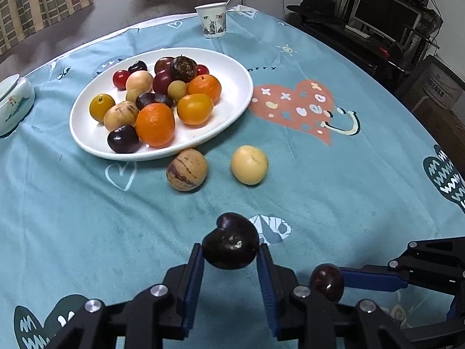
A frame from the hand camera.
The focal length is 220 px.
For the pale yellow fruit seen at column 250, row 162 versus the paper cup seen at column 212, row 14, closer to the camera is the pale yellow fruit.
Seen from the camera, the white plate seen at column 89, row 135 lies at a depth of 23.4 cm.
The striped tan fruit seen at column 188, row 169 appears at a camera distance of 19.2 cm.
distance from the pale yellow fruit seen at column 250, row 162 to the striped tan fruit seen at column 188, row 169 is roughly 5.7 cm
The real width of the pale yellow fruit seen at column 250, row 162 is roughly 3.6 cm.
